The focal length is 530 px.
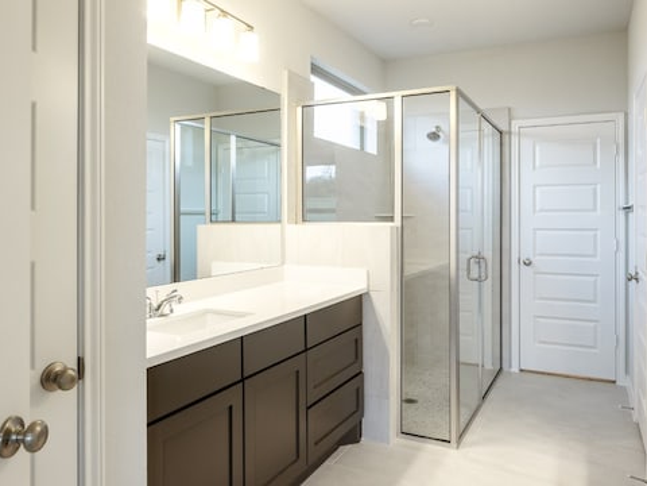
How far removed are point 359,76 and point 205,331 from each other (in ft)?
10.1

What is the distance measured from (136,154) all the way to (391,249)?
1844 mm

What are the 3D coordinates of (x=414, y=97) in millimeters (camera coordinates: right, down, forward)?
(529, -840, 3041)

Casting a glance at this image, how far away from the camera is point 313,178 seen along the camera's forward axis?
3278mm

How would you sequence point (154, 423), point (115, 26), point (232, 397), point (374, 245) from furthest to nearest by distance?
point (374, 245), point (232, 397), point (154, 423), point (115, 26)

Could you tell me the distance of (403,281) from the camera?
10.1 feet

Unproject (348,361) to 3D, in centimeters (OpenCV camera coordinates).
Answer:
(13, 63, 281)

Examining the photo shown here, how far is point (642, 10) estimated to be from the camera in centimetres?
285

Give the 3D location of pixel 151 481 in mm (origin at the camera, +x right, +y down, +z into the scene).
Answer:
(-492, 683, 1534)

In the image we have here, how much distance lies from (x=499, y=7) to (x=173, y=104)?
243 centimetres

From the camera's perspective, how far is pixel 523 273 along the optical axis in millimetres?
4371

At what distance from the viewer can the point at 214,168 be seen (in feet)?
8.65

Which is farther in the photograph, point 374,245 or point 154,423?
point 374,245

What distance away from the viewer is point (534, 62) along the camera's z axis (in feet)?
14.1

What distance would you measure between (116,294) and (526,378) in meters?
3.78

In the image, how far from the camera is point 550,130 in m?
4.23

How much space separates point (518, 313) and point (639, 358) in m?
1.35

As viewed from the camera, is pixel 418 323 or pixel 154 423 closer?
pixel 154 423

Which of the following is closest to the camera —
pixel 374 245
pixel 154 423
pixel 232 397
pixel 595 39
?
pixel 154 423

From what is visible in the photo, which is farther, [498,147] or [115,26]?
[498,147]

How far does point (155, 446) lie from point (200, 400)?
22cm

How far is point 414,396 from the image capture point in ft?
10.1

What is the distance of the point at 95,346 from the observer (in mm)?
1192
